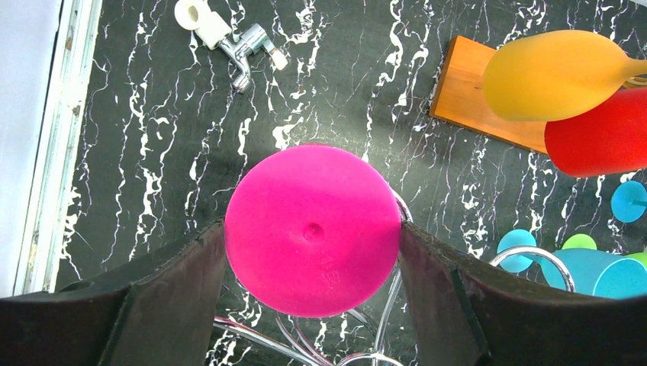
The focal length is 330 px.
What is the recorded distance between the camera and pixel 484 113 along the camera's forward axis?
495 mm

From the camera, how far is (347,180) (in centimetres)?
13.8

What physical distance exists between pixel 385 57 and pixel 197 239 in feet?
1.46

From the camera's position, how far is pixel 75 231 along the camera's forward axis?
17.25 inches

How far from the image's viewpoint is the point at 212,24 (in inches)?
15.92

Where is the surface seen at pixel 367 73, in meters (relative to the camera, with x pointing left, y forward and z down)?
(-0.073, 0.480, -0.164)

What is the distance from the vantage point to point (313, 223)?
13.8cm

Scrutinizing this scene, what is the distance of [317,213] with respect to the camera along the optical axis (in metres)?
0.14

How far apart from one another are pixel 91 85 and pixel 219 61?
0.547 ft

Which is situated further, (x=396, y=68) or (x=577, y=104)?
(x=396, y=68)

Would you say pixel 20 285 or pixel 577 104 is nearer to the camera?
pixel 577 104

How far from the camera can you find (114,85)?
0.43 m

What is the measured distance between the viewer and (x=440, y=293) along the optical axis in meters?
0.10

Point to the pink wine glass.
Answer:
(294, 198)

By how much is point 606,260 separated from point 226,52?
535 millimetres

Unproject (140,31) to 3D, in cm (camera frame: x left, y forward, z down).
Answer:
(23.1, 42.5, -20.1)

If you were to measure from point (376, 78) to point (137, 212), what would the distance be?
386mm

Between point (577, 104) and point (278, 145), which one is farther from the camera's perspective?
point (278, 145)
